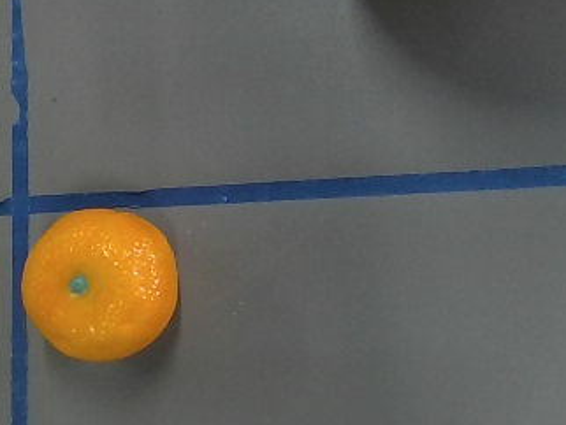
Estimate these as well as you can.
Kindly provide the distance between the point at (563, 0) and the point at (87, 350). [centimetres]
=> 28.3 cm
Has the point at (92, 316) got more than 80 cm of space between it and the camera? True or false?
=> False
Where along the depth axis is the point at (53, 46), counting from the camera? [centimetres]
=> 43.1 cm
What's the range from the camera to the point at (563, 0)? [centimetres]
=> 40.6 cm
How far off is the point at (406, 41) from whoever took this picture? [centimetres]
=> 41.2 cm
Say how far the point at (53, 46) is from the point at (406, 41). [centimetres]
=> 18.8 cm
